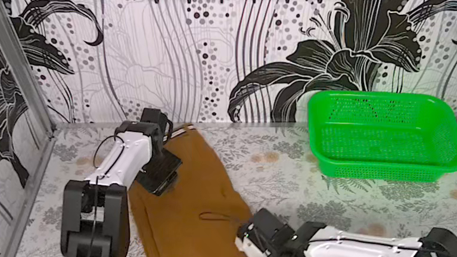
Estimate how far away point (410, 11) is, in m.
1.021
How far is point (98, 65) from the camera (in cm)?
112.5
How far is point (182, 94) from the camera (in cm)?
119.4
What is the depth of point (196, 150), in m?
1.151
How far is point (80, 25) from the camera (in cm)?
103.2
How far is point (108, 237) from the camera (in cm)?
65.5
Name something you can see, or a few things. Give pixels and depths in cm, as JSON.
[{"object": "green plastic basket", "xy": [357, 136], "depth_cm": 121.1}]
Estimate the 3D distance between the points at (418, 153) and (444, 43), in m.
0.286
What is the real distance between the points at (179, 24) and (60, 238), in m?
0.599
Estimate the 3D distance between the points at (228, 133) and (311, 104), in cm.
24.0
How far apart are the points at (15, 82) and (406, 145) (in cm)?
104.1
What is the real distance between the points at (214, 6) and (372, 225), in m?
0.632
